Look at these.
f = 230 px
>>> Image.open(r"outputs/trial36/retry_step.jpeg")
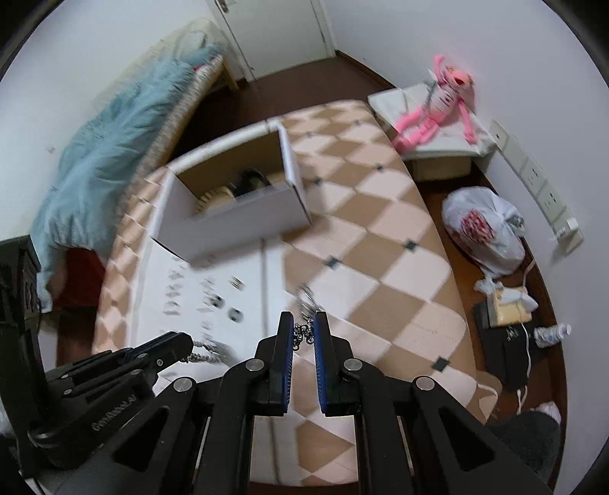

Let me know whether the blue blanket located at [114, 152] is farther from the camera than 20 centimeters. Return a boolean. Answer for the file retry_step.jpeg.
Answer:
true
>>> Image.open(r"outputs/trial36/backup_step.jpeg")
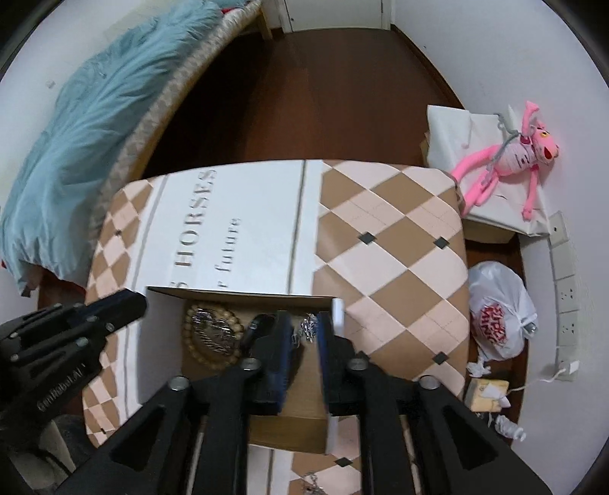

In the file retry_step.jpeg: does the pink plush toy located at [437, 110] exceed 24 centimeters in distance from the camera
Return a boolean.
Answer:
true
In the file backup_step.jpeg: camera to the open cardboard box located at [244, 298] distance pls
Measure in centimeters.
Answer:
18.5
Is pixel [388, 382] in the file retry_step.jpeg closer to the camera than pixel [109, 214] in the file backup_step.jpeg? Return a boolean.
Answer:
true
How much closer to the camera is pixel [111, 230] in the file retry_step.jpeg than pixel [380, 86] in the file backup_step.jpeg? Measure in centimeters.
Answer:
48.8
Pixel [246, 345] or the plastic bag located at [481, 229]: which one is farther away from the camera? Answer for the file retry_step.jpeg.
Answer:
plastic bag located at [481, 229]
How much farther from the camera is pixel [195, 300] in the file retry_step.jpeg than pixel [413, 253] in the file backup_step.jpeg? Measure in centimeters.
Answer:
4.3
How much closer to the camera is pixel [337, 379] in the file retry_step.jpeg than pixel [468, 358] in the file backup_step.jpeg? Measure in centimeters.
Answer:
45.1
